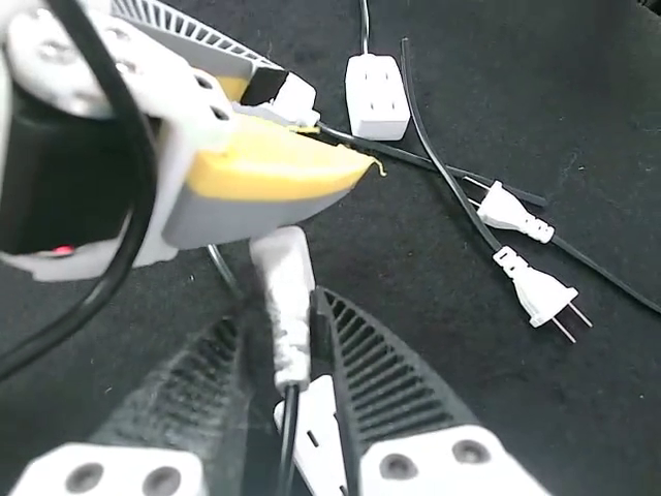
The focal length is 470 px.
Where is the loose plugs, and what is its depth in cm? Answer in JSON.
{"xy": [511, 212], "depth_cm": 23.7}
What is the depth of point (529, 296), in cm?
21.8
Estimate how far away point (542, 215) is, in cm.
25.0
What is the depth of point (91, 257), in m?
0.091
